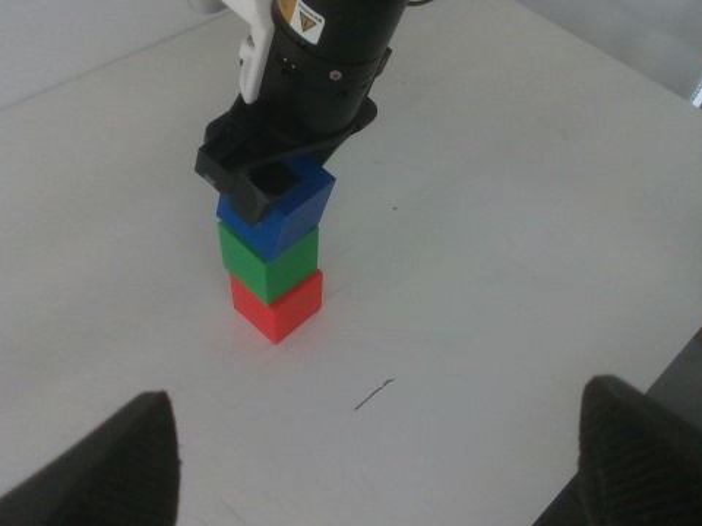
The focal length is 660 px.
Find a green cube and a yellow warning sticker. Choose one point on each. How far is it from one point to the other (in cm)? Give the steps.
Green cube: at (269, 278), depth: about 45.8 cm
Yellow warning sticker: at (306, 21), depth: about 27.9 cm
Offset in the image plane: about 11.9 cm
Depth offset = 45.8 - 27.9 = 17.9 cm
Straight-line distance = sqrt(offset in the image plane^2 + depth offset^2) = sqrt(11.9^2 + 17.9^2) = 21.5 cm
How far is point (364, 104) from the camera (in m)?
0.380
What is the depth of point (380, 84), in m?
0.731
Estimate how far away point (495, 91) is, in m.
0.726
